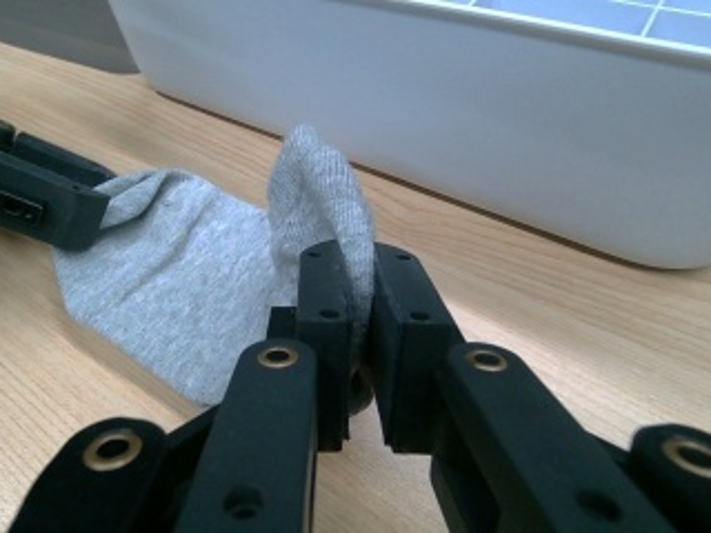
A straight line from the surface at (589,332) to the sock at pixel (178,256) would be 0.147 m long.
Relative to the camera, the surface at (687,254) sits at a depth of 0.165 m.
The distance from the camera to the sock at pixel (178,256) is 0.181 m.
The surface at (232,227) and the surface at (472,416) differ in depth, and the closer of them is the surface at (472,416).
The actual distance between the surface at (687,254) and the surface at (472,416) is close to 0.140 m.
From the viewpoint of this photo, the surface at (661,298) is 0.171 m away.
The distance from the camera to the surface at (589,332) is 0.164 m.
Looking through the camera, the surface at (687,334) is about 0.163 m away.
